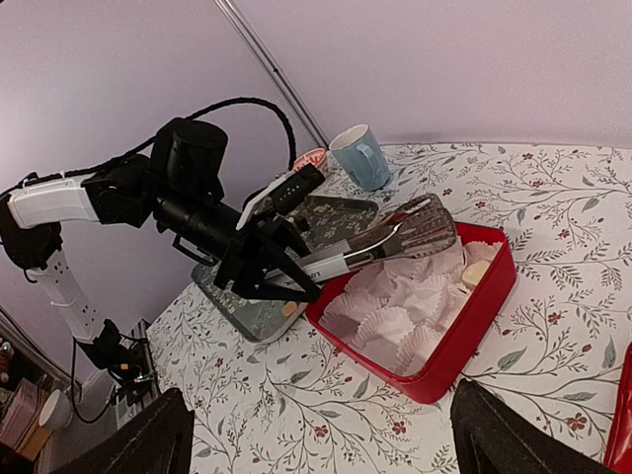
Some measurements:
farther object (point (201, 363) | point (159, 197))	Point (201, 363).
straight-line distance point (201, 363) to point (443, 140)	25 in.
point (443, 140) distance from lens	25 in.
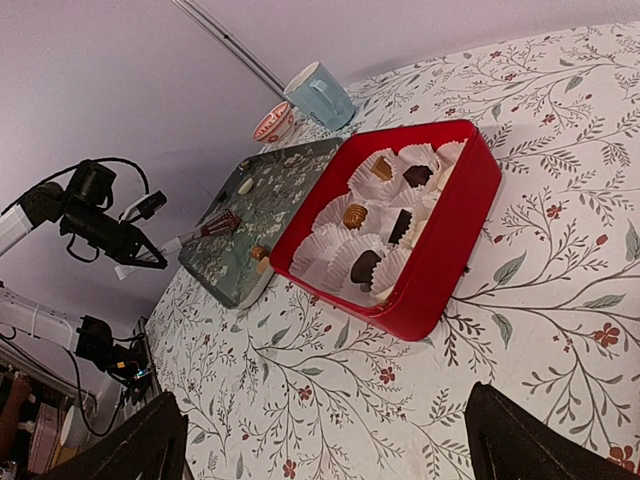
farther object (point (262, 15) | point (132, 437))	Point (262, 15).
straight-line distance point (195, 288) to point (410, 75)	22 in.
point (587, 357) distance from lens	6 in.
